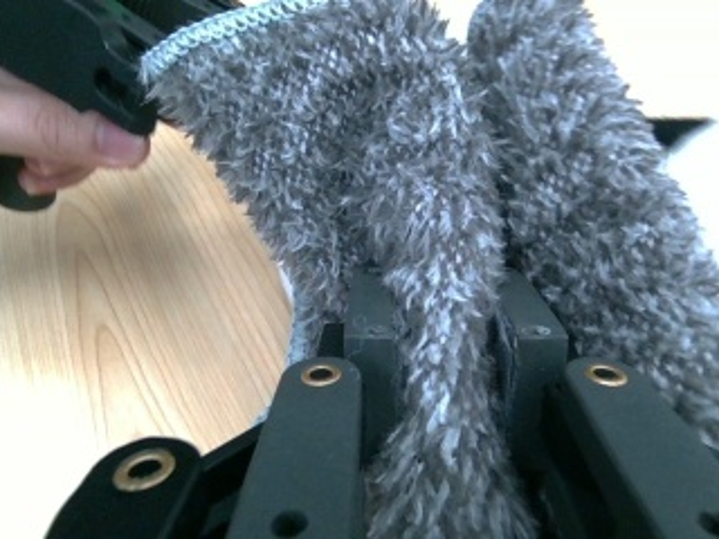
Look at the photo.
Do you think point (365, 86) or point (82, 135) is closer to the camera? Of point (365, 86) and point (82, 135), the camera is closer to point (365, 86).
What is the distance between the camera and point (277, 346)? The estimated depth of point (277, 346) from the camera is 22.1 cm.
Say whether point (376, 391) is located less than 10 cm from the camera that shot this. yep
